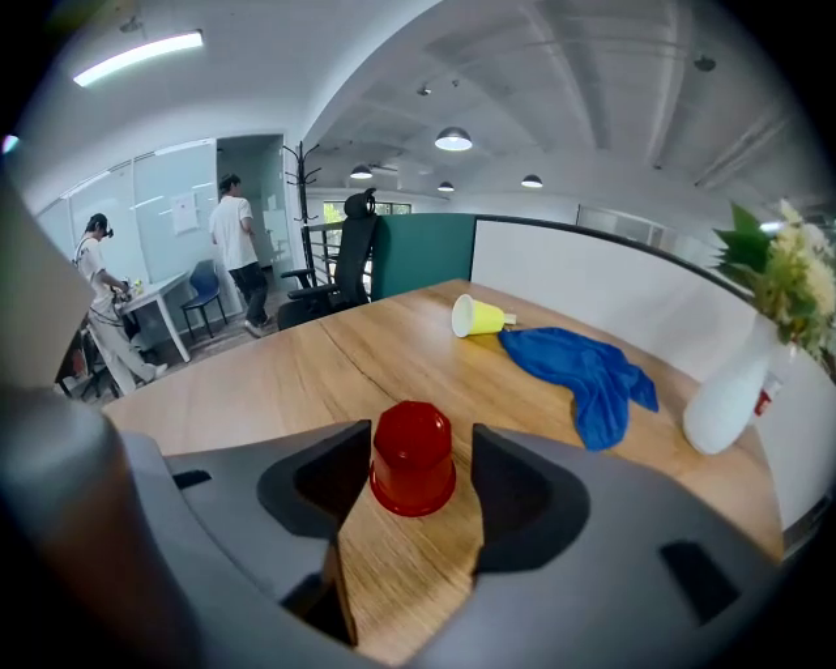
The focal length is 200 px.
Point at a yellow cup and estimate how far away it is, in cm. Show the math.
Pixel: (482, 318)
Opposite edges: (478, 301), (478, 335)
Size in pixels = 335 − 301 = 34 px
Physical size ≈ 5.6 cm
Distance = focal length × physical size ÷ size in pixels = 200 × 5.6 ÷ 34 = 32.9 cm
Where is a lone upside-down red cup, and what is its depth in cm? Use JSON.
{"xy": [414, 446], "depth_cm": 10.0}
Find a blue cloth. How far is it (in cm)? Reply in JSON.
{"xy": [584, 373], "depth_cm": 23.5}
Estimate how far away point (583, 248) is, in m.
0.364
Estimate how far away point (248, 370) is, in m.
0.244
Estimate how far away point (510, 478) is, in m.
0.062
